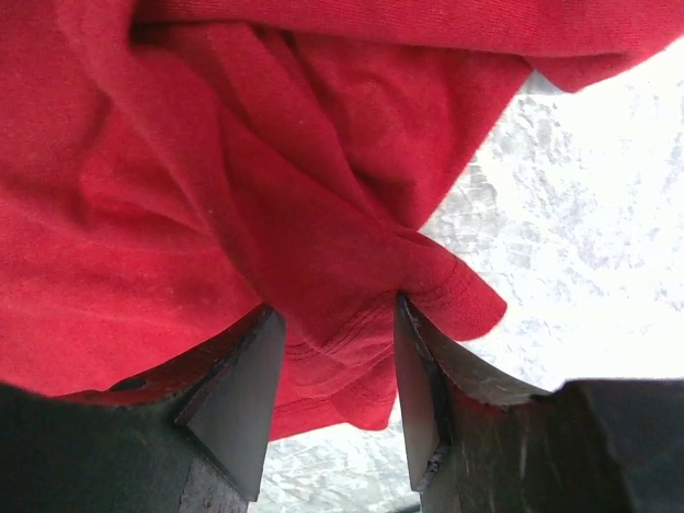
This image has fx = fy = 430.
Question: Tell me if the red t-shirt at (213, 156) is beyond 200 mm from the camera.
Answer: No.

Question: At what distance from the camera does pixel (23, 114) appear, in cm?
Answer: The depth is 12.5 cm.

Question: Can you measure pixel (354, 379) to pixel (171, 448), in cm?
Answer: Around 14.2 cm, point to point.

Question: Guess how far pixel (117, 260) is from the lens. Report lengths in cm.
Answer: 16.5 cm or so.

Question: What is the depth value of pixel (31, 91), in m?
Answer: It's about 0.122 m away.

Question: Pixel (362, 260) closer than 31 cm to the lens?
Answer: Yes.

